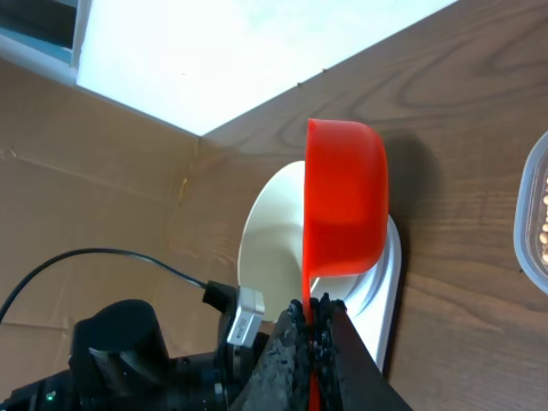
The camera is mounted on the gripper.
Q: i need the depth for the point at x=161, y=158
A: It's 109.5 cm away.
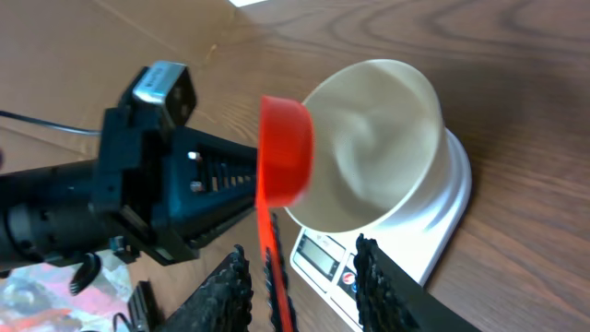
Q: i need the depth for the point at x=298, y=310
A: It's 36.0 cm away.
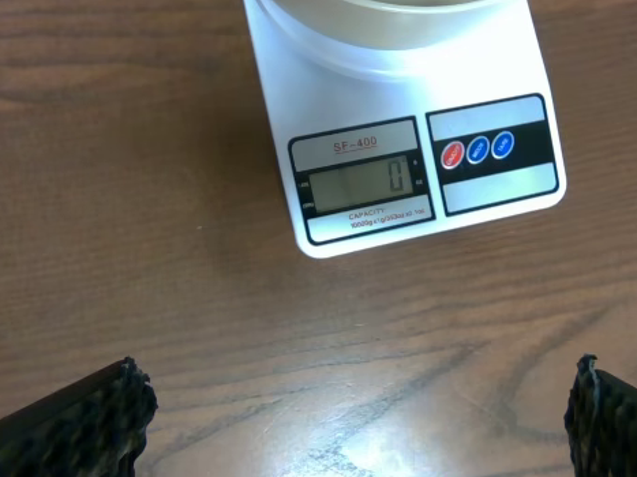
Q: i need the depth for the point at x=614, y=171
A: It's 24.7 cm away.
